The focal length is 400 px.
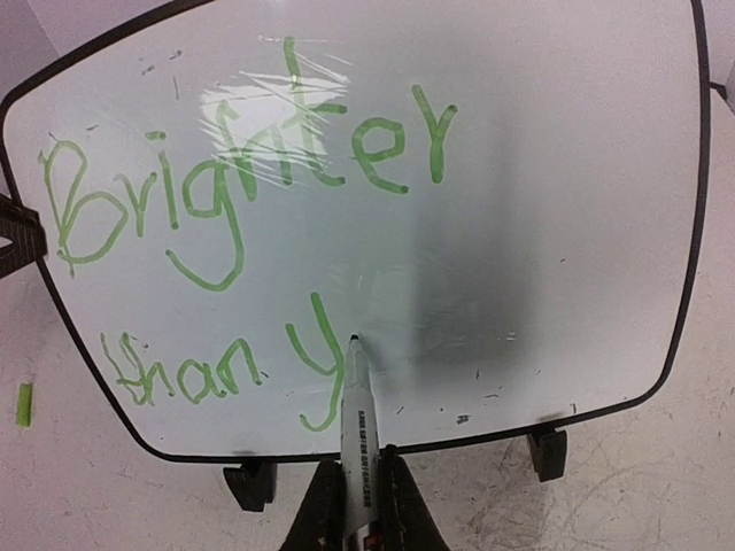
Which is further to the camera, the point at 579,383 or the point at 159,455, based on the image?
the point at 159,455

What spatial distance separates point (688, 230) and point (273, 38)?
16.8cm

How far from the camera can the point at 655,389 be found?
15.8 cm

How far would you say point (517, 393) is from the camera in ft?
0.52

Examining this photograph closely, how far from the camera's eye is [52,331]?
11.88 inches

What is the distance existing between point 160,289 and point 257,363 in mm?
49

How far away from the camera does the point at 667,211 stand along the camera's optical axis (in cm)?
11.9

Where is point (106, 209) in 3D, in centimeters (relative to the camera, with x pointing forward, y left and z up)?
(12.7, 9.6, 2.5)

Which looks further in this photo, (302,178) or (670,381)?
(670,381)

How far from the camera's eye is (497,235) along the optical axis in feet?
0.42

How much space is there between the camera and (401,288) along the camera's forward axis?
0.14 meters

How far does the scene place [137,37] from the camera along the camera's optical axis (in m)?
0.10

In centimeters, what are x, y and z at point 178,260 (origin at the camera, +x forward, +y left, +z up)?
(13.6, 6.7, 0.6)

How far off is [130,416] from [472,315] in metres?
0.18

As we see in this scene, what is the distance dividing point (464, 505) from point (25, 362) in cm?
40.4

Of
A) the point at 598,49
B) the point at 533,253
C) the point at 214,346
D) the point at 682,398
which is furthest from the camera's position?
the point at 682,398

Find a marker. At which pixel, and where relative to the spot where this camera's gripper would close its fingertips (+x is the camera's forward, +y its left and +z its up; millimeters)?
(356, 412), offset (13, 3, 13)

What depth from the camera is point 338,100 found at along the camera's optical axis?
0.11m
